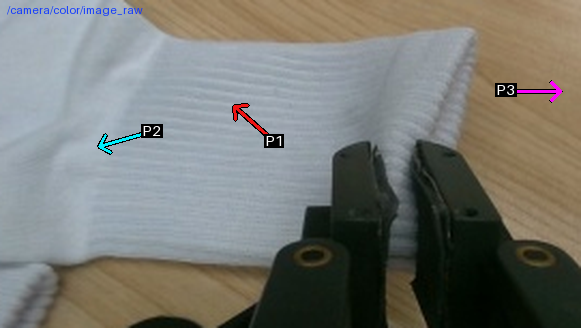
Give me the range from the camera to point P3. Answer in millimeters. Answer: Point P3 sits about 136 mm away.
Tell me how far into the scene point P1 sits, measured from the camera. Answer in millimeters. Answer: I'd estimate 142 mm.
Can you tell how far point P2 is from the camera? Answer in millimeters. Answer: About 139 mm.
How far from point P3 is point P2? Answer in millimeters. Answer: ~139 mm
